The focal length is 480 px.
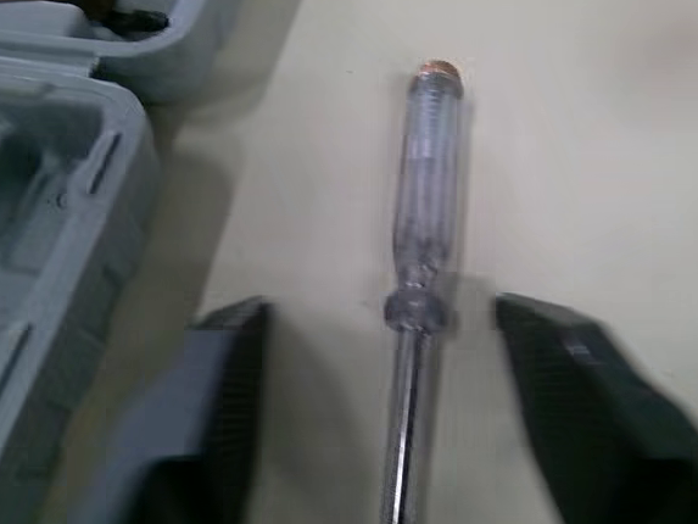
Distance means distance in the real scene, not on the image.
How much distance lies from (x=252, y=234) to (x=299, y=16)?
7.0cm

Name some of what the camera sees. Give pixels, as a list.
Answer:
- clear-handled screwdriver (419, 187)

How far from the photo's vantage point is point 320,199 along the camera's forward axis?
0.360 ft

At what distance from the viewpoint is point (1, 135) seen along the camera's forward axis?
102 millimetres

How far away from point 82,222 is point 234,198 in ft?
0.11

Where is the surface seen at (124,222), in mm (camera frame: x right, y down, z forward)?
(-45, -8, 94)

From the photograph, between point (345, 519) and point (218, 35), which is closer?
point (345, 519)

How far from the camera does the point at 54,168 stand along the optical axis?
0.360 feet

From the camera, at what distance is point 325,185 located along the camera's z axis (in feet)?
0.36

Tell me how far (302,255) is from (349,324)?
0.060 ft

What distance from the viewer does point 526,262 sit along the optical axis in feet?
0.34

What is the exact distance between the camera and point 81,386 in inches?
3.43

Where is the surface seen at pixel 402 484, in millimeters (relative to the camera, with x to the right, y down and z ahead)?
(10, 41, 87)

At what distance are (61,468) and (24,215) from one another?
55 millimetres

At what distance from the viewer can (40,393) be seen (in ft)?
0.25

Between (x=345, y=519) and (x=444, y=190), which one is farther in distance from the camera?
(x=444, y=190)

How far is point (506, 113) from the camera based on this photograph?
0.12m
